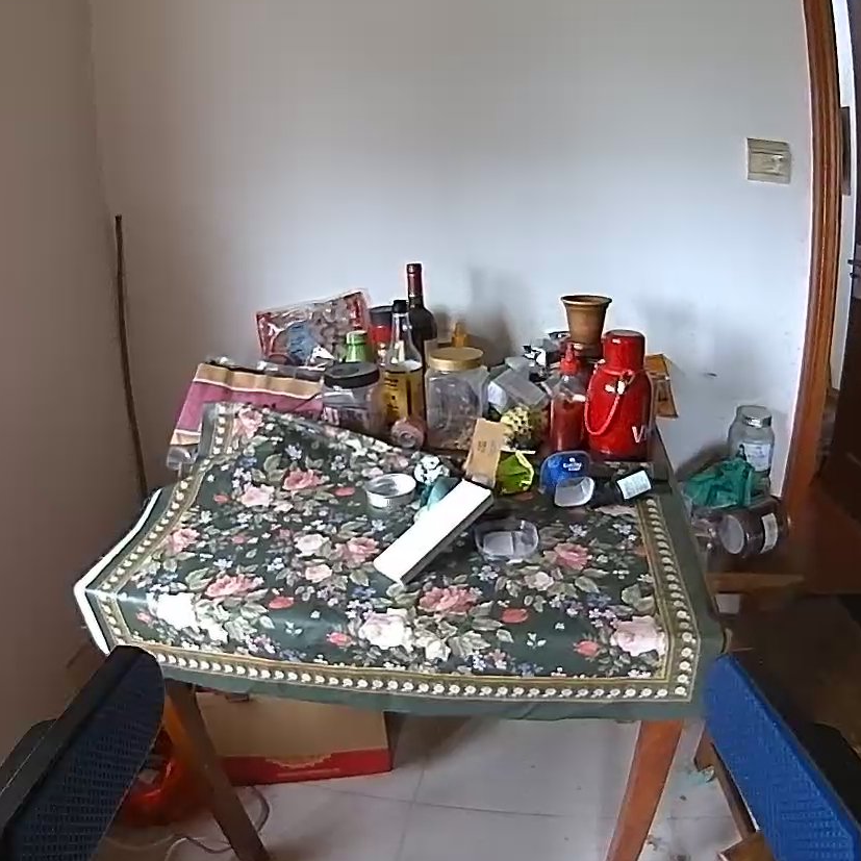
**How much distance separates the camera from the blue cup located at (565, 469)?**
Its depth is about 824 millimeters.

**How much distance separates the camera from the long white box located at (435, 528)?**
Its depth is about 738 millimeters.

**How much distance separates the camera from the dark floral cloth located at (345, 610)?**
Its depth is about 671 millimeters.

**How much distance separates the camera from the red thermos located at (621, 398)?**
Its depth is about 896 millimeters.

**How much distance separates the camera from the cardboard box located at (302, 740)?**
Its depth is about 1186 millimeters.

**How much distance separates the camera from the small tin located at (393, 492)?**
Its depth is about 910 millimeters.

